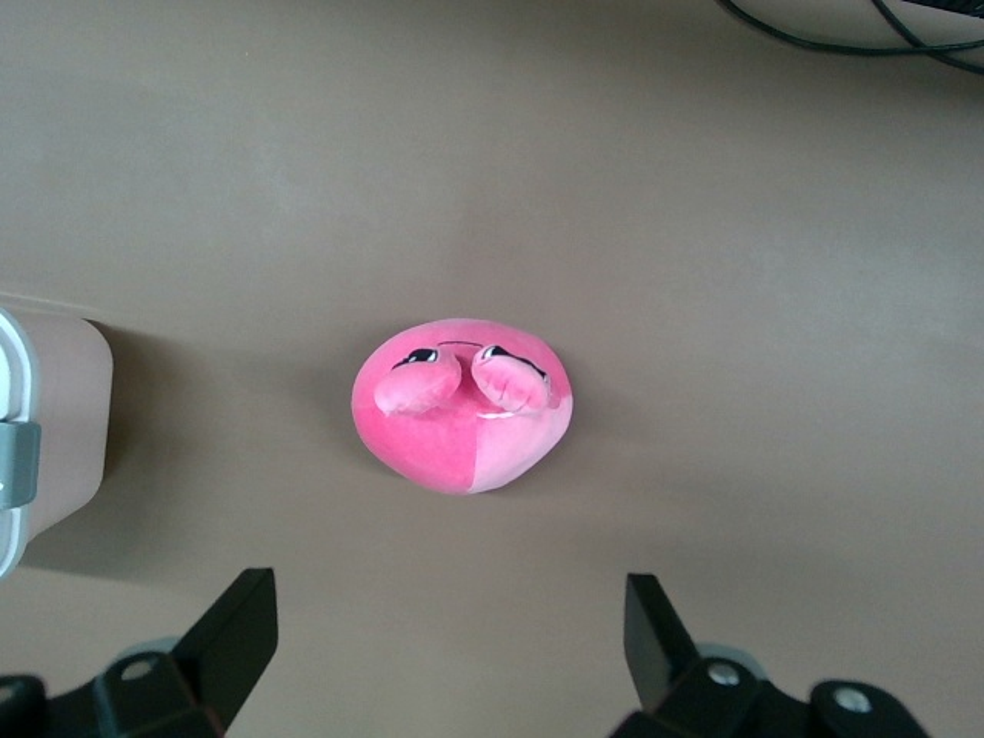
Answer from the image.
**Question:** Which direction should a lid resting on the lid at (19, 365) be shifted in the image to cover the toy at (463, 403) instead, right or left?
**Answer:** right

**Question:** Which direction, right or left in the image, do you nudge the toy at (463, 403) to move it farther from the lid at (19, 365)?
**Answer:** right

